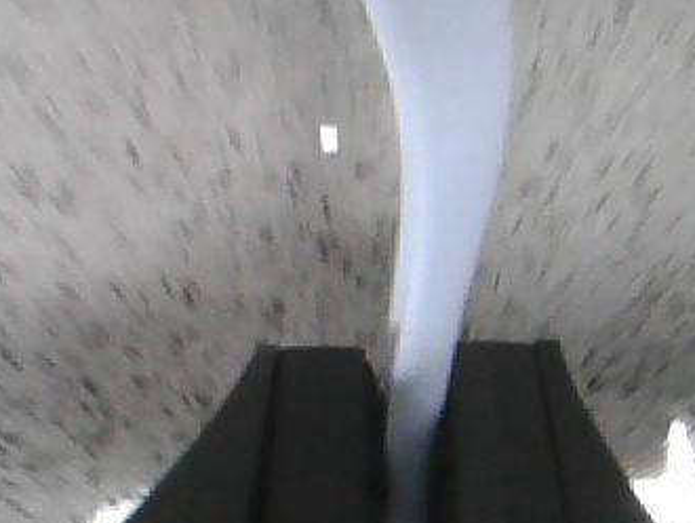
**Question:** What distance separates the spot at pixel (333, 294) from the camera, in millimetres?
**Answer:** Roughly 196 millimetres

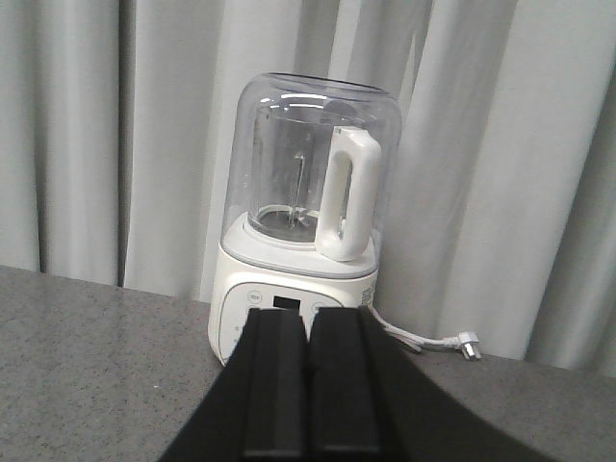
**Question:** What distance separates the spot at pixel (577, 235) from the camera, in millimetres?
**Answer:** Roughly 685 millimetres

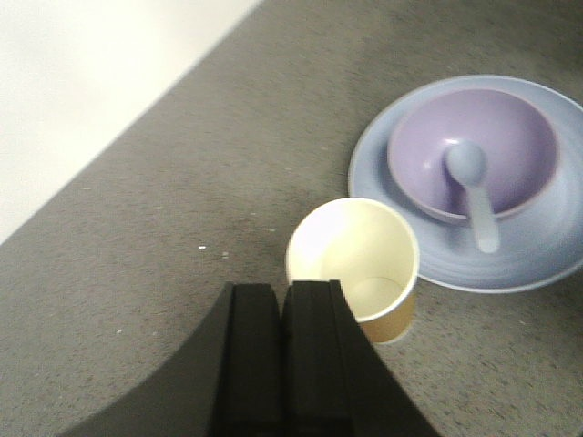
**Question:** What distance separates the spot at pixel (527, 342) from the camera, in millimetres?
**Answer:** Roughly 360 millimetres

